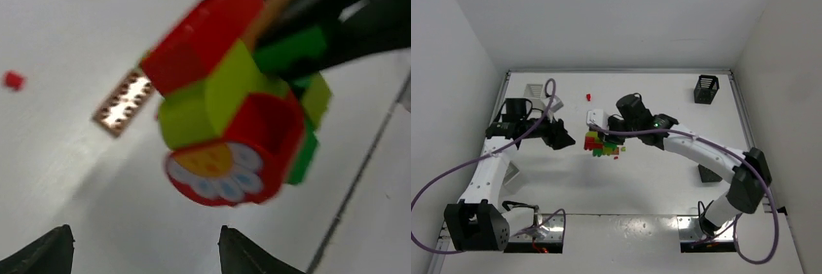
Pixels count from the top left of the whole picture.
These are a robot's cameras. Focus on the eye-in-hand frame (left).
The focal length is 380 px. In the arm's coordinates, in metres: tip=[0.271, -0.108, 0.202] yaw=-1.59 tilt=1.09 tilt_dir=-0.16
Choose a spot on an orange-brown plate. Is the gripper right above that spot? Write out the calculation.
Orange-brown plate: at (124, 102)
Going straight down, the gripper lands at: (94, 255)
Gap right in the image ≈ 0.024 m
Gap up in the image ≈ 0.144 m
Image right, in the arm's axes = (cos(yaw), sin(yaw)) = (cos(-1.59), sin(-1.59)) = (-0.019, -1.000)
Image up, in the arm's axes = (-sin(yaw), cos(yaw)) = (1.000, -0.019)
Move = gap right × image right + gap up × image up = 0.024 × (-0.019, -1.000) + 0.144 × (1.000, -0.019) = (0.144, -0.027) m
Target = tip + move = (0.271, -0.108) + (0.144, -0.027) = (0.415, -0.135) m
Distance to move = √(0.144² + (-0.027)²) = 0.147 m
Lined up (within 0.02 m)? 0.147 ≥ 0.02, so no
